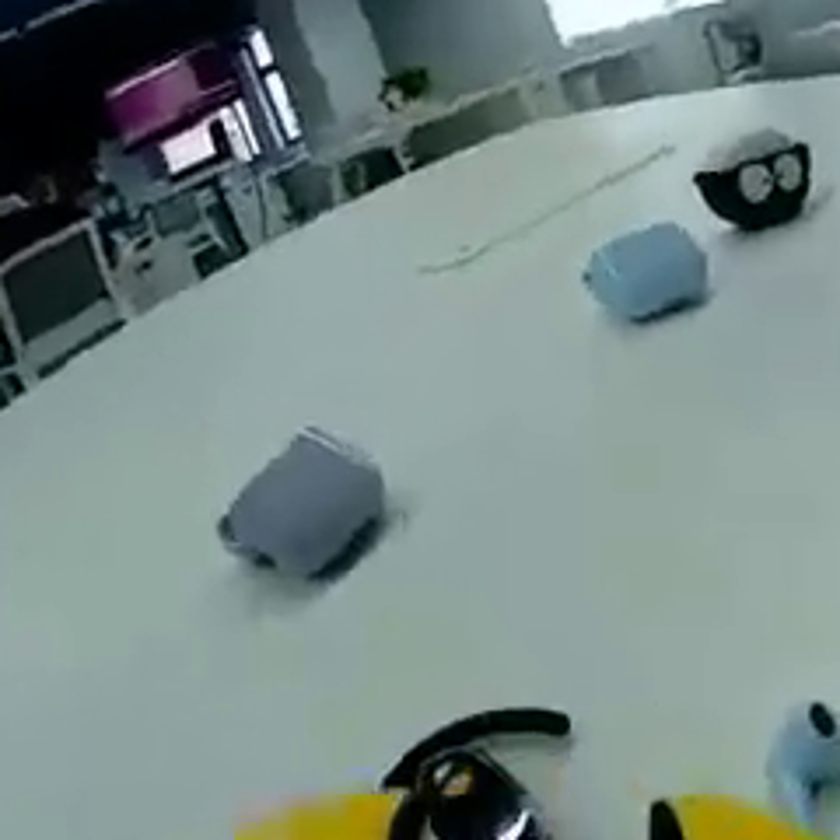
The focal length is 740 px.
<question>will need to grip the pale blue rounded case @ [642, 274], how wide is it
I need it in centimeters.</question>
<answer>5.5 centimeters</answer>
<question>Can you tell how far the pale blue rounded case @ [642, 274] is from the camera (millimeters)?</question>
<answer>314 millimeters</answer>
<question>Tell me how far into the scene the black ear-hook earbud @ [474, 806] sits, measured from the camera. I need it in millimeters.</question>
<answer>122 millimeters</answer>
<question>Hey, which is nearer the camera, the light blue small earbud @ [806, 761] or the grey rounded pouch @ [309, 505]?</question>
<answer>the light blue small earbud</answer>
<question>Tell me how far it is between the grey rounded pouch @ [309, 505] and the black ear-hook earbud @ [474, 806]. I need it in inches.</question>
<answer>5.2 inches</answer>
